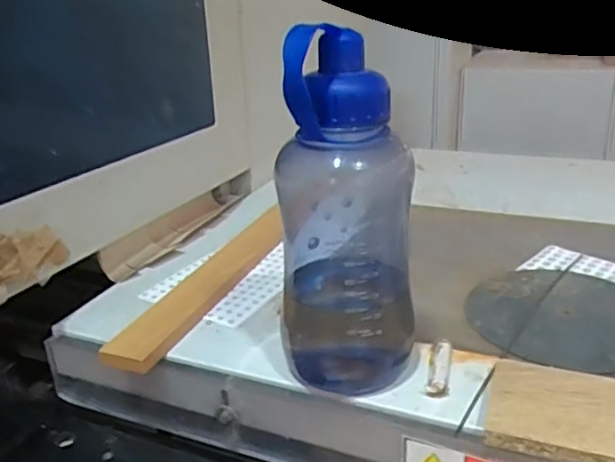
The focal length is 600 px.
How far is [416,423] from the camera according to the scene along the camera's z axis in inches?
17.37

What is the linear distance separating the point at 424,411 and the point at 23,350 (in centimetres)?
50.9

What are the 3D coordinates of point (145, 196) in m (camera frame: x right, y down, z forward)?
(-0.195, -0.041, 0.725)

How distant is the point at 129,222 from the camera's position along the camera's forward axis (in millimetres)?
713

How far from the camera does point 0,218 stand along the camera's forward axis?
53.9 cm

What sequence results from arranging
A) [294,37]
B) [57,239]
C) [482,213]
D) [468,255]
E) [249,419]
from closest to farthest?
[294,37] < [249,419] < [57,239] < [468,255] < [482,213]

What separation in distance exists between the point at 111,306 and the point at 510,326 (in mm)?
399

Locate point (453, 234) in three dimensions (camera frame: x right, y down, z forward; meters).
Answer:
(0.178, 0.004, 0.734)

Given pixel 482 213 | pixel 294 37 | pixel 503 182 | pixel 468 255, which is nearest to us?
pixel 294 37

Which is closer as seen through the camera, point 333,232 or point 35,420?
point 333,232

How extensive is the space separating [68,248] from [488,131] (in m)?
1.87

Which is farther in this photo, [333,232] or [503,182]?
[503,182]

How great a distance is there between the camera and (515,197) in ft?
2.77

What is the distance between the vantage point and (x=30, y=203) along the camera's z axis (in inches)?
21.79

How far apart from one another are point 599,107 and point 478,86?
0.41 meters

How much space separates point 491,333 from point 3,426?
0.50 metres

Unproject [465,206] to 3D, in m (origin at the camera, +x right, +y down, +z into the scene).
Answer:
(0.217, -0.034, 0.830)

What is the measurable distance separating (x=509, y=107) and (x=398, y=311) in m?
1.90

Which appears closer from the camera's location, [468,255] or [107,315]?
[107,315]

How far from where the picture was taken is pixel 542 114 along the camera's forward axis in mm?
2139

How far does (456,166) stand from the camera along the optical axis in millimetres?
1008

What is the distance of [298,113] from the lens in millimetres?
399

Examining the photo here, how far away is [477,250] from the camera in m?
0.69
